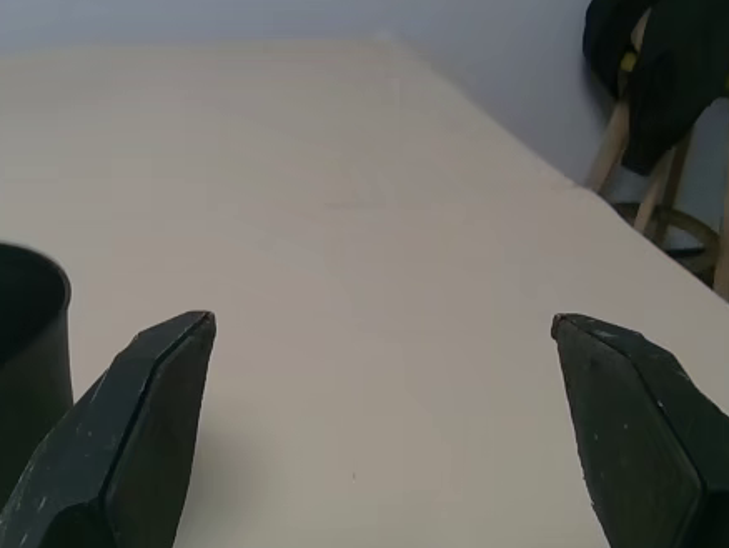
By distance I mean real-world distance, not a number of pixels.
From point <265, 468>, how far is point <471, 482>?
Close to 8.2 cm.
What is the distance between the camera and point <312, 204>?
I'd say 47.4 cm.
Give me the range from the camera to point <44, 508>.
Depth: 7.1 cm.
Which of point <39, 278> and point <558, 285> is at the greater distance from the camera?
Point <558, 285>, I'd say.
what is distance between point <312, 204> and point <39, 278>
30.6 cm or so.
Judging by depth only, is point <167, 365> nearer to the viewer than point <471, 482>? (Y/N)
Y
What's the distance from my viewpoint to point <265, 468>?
Roughly 26.1 cm from the viewpoint.
